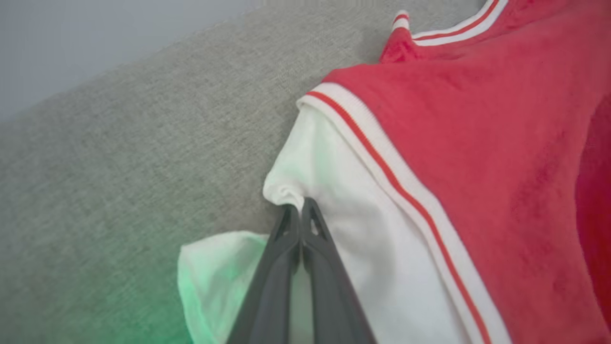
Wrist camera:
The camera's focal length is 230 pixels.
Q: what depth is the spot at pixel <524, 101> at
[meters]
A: about 0.158 meters
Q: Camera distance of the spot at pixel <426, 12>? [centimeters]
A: about 20.6 centimeters
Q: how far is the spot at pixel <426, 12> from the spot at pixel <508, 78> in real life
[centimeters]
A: about 9.4 centimeters
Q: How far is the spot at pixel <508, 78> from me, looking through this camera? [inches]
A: about 6.4 inches
